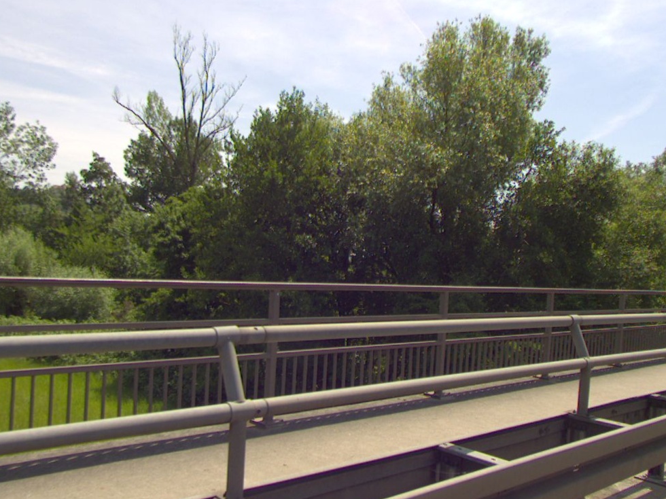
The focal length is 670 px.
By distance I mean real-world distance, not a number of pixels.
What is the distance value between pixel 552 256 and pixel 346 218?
762cm

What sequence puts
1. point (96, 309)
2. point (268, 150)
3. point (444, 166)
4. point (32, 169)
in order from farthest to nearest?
1. point (32, 169)
2. point (96, 309)
3. point (268, 150)
4. point (444, 166)

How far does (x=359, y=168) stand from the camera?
83.3ft

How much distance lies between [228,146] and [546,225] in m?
12.2

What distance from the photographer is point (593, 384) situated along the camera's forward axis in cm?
892

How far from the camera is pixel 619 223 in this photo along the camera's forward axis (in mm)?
25988

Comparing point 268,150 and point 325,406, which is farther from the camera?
point 268,150

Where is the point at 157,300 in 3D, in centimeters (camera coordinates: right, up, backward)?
(-912, -255, -3449)

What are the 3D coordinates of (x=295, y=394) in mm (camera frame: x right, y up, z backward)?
(-1402, -5238, -25093)

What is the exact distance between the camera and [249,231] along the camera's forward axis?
2452 centimetres

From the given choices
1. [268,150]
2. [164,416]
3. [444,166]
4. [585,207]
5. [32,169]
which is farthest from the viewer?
[32,169]

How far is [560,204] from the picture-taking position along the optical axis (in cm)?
2390

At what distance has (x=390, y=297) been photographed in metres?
25.5

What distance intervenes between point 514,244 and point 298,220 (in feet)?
25.9

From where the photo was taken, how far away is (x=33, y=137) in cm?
5823

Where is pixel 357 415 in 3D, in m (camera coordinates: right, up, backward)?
(0.88, -5.90, -24.67)

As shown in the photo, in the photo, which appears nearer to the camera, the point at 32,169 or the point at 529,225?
the point at 529,225

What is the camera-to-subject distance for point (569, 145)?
82.8 feet

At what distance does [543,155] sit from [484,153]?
294cm

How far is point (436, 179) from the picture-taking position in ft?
73.2

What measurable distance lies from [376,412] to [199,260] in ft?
28.5

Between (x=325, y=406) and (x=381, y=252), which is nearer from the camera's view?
(x=325, y=406)

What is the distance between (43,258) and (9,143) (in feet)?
42.8
